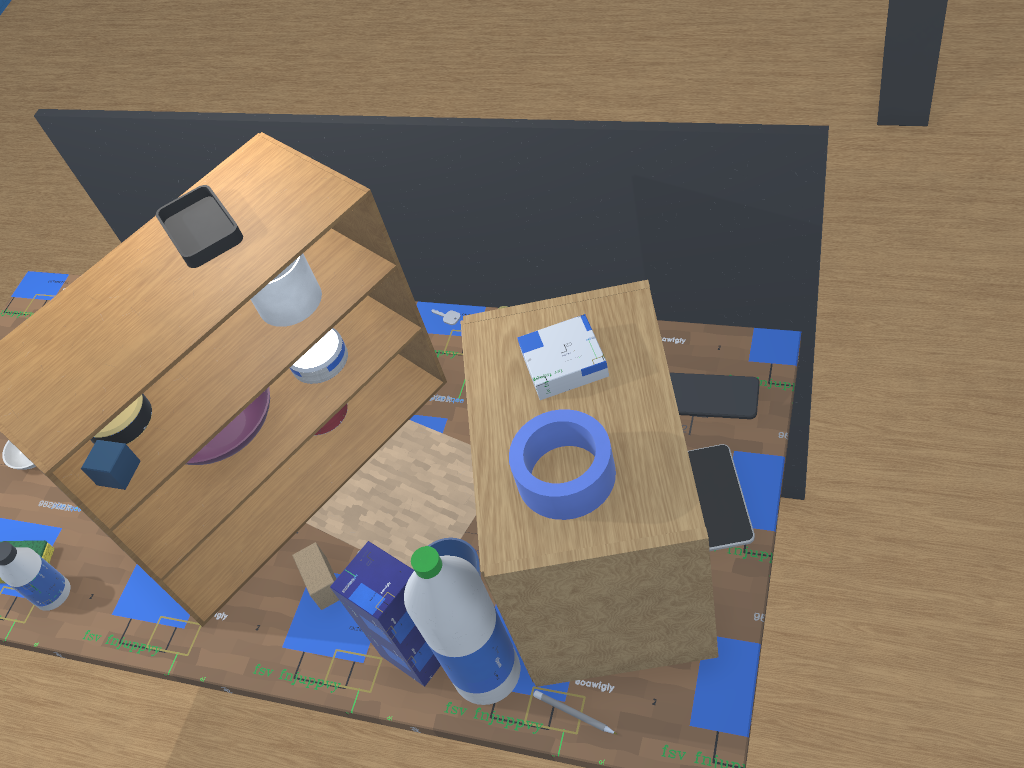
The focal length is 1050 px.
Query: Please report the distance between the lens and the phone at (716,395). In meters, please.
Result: 1.5
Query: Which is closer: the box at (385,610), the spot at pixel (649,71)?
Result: box at (385,610)
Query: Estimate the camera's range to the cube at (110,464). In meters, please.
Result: 1.2
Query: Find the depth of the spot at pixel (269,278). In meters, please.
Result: 1.2
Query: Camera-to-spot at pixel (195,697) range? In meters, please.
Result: 2.4
